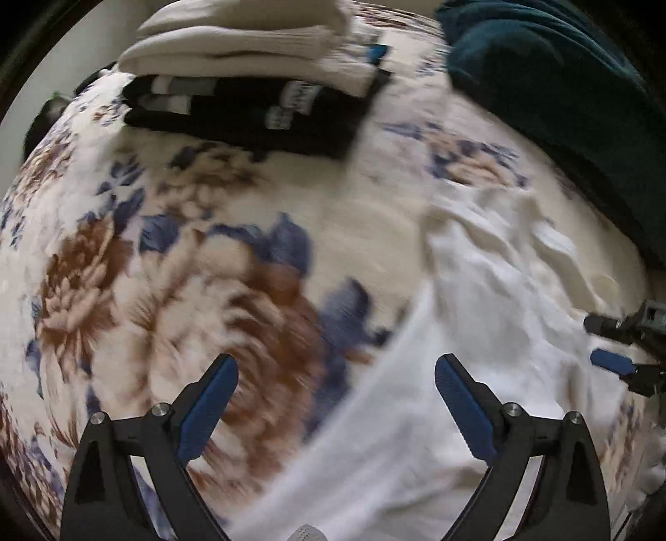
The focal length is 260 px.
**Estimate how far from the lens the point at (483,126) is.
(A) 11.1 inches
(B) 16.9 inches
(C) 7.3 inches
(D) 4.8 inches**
(A) 11.1 inches

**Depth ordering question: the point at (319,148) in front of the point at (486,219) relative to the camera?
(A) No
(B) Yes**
(A) No

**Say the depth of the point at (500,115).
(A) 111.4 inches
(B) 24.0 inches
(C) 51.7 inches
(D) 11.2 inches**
(D) 11.2 inches

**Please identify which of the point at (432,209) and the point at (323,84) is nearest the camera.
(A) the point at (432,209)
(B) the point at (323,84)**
(B) the point at (323,84)

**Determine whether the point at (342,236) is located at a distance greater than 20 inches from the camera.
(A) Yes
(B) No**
(B) No

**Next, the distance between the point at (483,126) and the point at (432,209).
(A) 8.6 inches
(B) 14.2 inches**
(A) 8.6 inches

